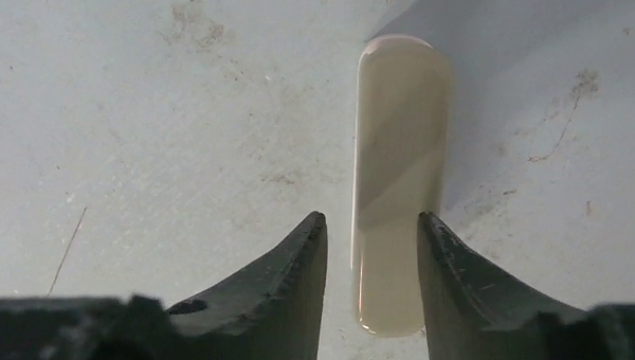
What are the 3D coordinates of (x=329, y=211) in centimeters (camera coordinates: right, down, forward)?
(0.6, 1.3, 19.8)

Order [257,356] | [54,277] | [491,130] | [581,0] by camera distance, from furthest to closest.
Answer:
1. [54,277]
2. [491,130]
3. [581,0]
4. [257,356]

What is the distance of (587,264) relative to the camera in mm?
199

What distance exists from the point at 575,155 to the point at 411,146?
3.14 inches

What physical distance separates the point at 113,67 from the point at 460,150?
0.451 ft

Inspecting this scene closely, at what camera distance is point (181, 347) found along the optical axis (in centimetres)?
4.7

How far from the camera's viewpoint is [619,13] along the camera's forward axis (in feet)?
0.496

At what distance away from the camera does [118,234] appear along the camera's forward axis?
212mm

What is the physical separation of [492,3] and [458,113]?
0.042m

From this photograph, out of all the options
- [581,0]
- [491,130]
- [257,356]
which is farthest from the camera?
[491,130]

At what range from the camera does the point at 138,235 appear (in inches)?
8.32

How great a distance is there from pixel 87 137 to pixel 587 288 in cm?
23.1

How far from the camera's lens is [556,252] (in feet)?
0.648

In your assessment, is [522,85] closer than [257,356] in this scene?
No

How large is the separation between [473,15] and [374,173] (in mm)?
68

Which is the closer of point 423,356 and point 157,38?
point 157,38

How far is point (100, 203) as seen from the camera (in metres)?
0.205

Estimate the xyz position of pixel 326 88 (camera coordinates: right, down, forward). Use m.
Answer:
(0.004, -0.035, 0.174)

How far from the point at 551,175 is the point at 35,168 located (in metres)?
0.214

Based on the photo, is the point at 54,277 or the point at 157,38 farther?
the point at 54,277

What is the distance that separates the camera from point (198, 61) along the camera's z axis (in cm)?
17.4

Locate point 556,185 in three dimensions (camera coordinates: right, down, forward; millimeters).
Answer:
(101, 3, 183)

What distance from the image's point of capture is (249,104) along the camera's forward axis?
0.180m
